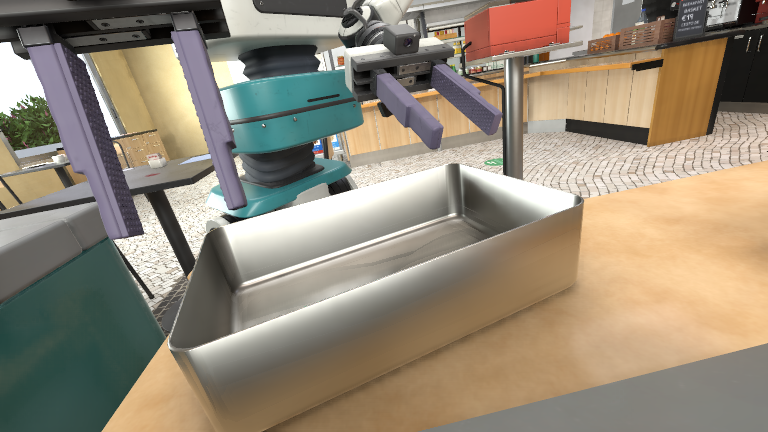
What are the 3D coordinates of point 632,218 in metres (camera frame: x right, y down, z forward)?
(0.236, 0.002, 0.299)

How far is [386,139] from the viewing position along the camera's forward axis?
403.5 centimetres

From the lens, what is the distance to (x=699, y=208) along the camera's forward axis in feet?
0.970

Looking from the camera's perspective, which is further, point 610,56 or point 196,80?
point 610,56

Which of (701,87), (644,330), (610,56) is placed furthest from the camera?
(610,56)

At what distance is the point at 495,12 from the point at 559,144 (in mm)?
3370

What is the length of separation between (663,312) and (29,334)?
1.304 feet

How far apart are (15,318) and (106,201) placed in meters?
0.094

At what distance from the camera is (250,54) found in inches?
21.87

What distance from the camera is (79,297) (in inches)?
9.46

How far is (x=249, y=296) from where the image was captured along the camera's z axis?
0.921 feet

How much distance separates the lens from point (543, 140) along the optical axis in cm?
380.5

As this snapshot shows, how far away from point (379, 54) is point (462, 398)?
0.351 meters

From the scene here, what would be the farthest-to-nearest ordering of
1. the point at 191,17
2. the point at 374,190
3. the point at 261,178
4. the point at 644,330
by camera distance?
the point at 261,178
the point at 374,190
the point at 191,17
the point at 644,330

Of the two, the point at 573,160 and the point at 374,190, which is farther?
the point at 573,160

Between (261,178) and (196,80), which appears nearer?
(196,80)

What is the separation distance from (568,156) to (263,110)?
3.258 meters

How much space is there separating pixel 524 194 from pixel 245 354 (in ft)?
0.741

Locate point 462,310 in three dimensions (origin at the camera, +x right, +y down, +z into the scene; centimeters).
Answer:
(4.7, 5.6, 18.8)

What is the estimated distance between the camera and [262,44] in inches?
20.45

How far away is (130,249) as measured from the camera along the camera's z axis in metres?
2.683

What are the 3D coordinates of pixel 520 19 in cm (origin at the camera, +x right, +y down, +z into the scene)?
(28.5, -41.0, 65.8)

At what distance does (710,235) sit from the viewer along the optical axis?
255 mm
